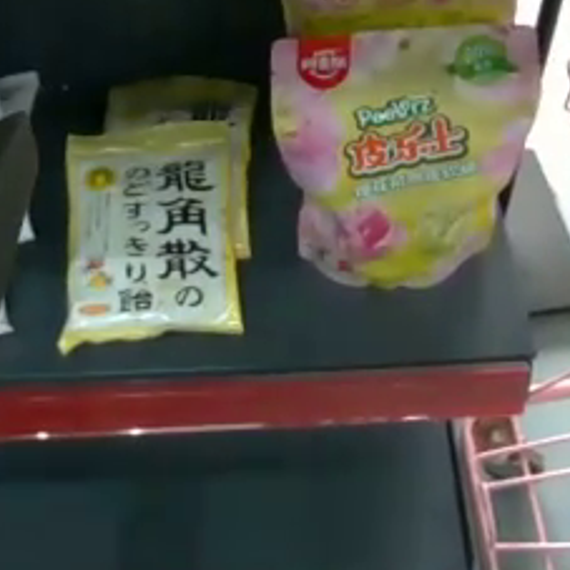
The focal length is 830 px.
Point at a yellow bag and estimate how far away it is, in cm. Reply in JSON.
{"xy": [154, 232], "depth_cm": 62.4}
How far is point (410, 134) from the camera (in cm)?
53.2
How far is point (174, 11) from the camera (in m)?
0.691
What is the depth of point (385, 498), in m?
0.901
